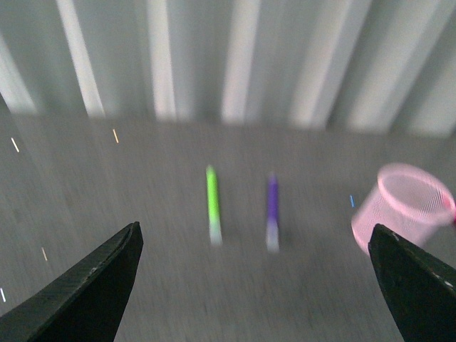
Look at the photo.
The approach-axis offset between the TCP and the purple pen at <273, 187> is 32.4 centimetres.
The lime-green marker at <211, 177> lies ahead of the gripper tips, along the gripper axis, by 32.6 centimetres.
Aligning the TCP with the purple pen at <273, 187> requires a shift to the right.
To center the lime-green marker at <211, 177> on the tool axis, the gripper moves 3.5 centimetres to the left and 16.8 centimetres down.
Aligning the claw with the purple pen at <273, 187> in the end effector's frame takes 6.8 centimetres to the right and 18.5 centimetres down.
